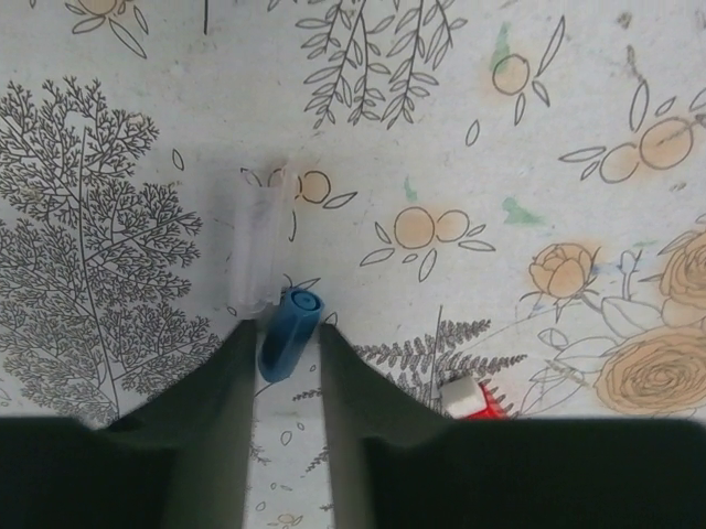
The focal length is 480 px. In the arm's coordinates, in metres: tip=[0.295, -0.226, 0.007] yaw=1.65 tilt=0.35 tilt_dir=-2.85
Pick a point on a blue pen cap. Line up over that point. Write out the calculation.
Blue pen cap: pixel (296, 319)
Where the gripper would land: (290, 329)
Gap right in the image ≈ 0.003 m
Gap up in the image ≈ 0.008 m
Image right, in the arm's axes = (cos(yaw), sin(yaw)) = (cos(1.65), sin(1.65)) = (-0.079, 0.997)
Image up, in the arm's axes = (-sin(yaw), cos(yaw)) = (-0.997, -0.079)
Move = gap right × image right + gap up × image up = 0.003 × (-0.079, 0.997) + 0.008 × (-0.997, -0.079) = (-0.008, 0.002) m
Goal = tip + move = (0.295, -0.226) + (-0.008, 0.002) = (0.287, -0.224) m
Length of the move = √((-0.008)² + 0.002²) = 0.008 m
Lined up before moving (within 0.02 m)? 0.008 < 0.02, so yes
